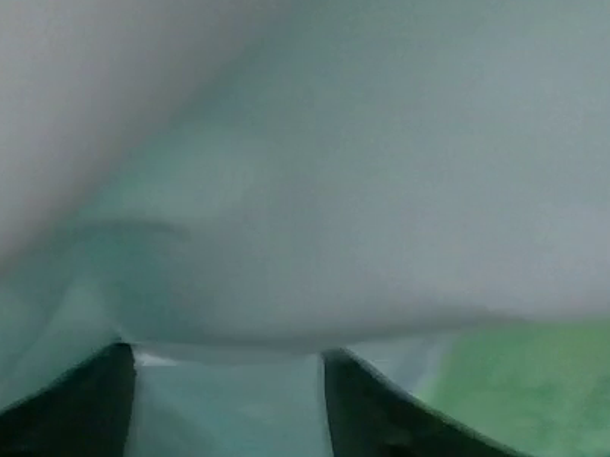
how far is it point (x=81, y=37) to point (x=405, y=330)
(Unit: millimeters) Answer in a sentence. The distance of point (x=81, y=37) from point (x=405, y=330) is about 130 millimetres.
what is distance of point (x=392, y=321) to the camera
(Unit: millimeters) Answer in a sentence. Measured from the camera, point (x=392, y=321) is 195 millimetres away.
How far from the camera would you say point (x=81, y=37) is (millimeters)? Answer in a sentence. Point (x=81, y=37) lies at roughly 136 millimetres from the camera.
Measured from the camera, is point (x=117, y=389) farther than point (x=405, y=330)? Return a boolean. false
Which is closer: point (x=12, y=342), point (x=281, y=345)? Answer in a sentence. For point (x=12, y=342) versus point (x=281, y=345), closer to the camera is point (x=12, y=342).
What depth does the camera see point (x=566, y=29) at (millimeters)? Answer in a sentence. The estimated depth of point (x=566, y=29) from the camera is 211 millimetres.
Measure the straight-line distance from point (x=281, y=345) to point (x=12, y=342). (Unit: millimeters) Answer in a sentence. A string stretched from point (x=281, y=345) to point (x=12, y=342) would measure 77 millimetres.
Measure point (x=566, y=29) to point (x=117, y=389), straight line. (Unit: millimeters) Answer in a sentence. The Euclidean distance from point (x=566, y=29) to point (x=117, y=389) measures 183 millimetres.
